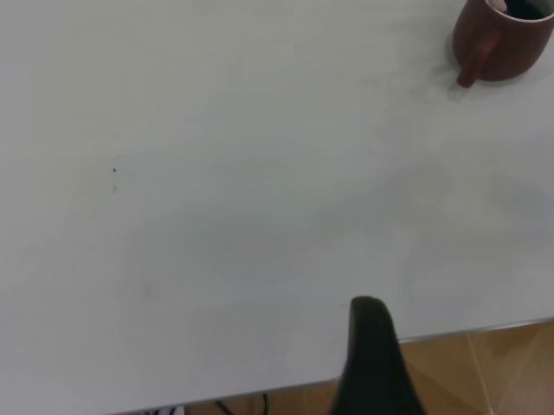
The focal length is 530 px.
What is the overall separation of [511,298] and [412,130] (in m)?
0.20

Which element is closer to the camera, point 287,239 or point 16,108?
point 287,239

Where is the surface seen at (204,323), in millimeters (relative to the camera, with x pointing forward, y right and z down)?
(475, -70, 99)

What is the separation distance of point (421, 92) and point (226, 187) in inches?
9.35

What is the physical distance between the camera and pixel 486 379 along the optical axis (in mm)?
1449

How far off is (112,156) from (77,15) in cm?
19.9

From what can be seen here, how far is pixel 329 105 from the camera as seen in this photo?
22.52 inches

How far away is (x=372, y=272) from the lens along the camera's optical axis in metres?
0.49

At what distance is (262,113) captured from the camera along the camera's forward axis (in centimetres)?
56.7

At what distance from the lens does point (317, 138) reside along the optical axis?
0.56 meters

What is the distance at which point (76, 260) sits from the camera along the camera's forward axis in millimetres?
499

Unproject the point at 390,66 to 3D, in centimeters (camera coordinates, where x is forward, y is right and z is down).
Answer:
(59.4, 12.0, -16.5)

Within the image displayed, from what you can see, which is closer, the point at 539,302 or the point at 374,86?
the point at 539,302

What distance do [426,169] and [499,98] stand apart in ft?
0.40

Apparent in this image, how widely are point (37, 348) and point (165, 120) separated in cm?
25.4

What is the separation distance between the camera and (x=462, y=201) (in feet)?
1.73

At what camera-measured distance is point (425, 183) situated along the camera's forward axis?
534 millimetres

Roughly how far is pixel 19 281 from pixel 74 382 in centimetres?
11.0

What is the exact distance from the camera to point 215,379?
1.495 feet

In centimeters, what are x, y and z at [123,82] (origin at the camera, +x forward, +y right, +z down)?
(58.3, -17.4, -14.4)

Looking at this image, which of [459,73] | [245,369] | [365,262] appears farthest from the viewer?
[459,73]

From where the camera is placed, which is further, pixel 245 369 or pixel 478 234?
pixel 478 234

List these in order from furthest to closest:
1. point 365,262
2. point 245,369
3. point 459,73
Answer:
point 459,73 → point 365,262 → point 245,369
